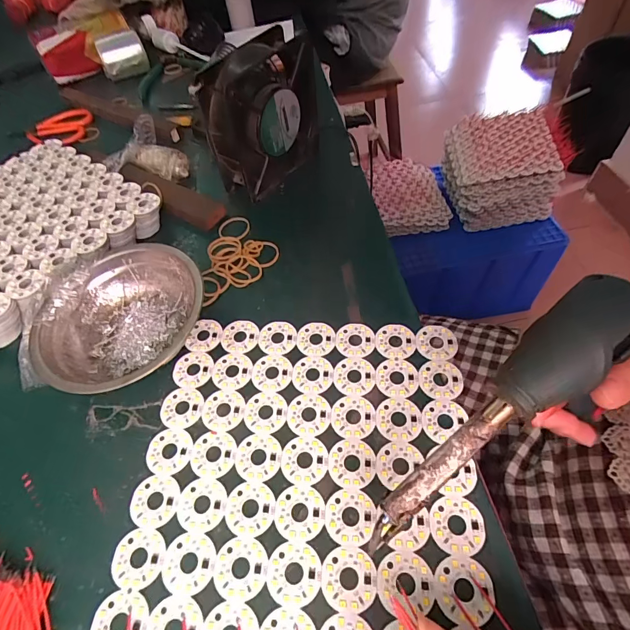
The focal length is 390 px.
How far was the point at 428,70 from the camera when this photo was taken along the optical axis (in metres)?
2.337

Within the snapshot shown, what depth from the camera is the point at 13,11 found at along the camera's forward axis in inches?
29.58

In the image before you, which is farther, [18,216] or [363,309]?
[18,216]

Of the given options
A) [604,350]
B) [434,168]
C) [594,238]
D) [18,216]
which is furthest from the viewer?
[594,238]

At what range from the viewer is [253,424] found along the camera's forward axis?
269 millimetres

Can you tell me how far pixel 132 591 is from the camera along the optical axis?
21.8 centimetres

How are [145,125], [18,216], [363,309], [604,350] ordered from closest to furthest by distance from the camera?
1. [604,350]
2. [363,309]
3. [18,216]
4. [145,125]

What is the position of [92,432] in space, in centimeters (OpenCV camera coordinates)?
(-15.9, 8.4, 27.5)

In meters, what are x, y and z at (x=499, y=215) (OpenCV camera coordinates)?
(0.475, -0.256, 0.993)

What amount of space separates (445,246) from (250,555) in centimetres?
93.1

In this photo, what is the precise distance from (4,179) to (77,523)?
0.375 m

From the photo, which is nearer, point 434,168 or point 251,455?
point 251,455

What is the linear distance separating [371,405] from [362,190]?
0.761 feet

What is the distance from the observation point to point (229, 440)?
26.3 cm

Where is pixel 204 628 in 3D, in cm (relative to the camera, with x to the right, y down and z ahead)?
(-5.9, 16.8, 20.6)

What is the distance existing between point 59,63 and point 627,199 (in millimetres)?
1628

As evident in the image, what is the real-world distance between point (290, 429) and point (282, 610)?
0.326 feet

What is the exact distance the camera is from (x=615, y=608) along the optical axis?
26.3 cm

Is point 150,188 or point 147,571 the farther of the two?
point 150,188

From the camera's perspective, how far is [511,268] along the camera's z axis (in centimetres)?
103.1

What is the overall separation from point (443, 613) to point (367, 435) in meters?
0.100

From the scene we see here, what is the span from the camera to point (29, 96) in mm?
589

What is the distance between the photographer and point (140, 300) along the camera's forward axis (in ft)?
1.101
